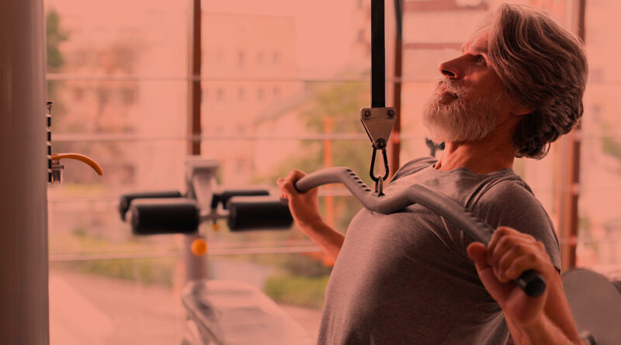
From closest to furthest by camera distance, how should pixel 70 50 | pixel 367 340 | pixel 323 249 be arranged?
pixel 367 340 < pixel 323 249 < pixel 70 50

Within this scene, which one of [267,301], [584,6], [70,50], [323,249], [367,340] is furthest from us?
[70,50]

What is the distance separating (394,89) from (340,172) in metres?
2.04

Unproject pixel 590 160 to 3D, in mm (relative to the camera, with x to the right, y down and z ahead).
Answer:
(2655, -118, 6395)

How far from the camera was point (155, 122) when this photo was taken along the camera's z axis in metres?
6.10

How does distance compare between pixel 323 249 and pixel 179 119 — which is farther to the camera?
pixel 179 119

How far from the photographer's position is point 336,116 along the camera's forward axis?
273 inches

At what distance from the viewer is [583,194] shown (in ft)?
20.0

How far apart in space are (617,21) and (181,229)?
3.74 meters

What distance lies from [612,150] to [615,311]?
16.3ft

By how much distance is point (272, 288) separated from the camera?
280 inches

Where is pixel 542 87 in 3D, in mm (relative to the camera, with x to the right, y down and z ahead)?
(363, -134, 1057)

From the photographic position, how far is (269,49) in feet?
20.5

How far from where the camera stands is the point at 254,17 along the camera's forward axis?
234 inches

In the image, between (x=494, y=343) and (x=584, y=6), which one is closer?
(x=494, y=343)

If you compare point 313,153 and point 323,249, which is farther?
point 313,153

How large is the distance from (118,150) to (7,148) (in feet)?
19.2

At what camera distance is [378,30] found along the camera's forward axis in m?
0.97

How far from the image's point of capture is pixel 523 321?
74cm

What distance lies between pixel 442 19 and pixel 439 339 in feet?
10.3

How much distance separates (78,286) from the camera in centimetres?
691

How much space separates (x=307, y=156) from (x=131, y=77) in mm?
3715

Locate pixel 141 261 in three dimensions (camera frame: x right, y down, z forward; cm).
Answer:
(-175, 93, 700)
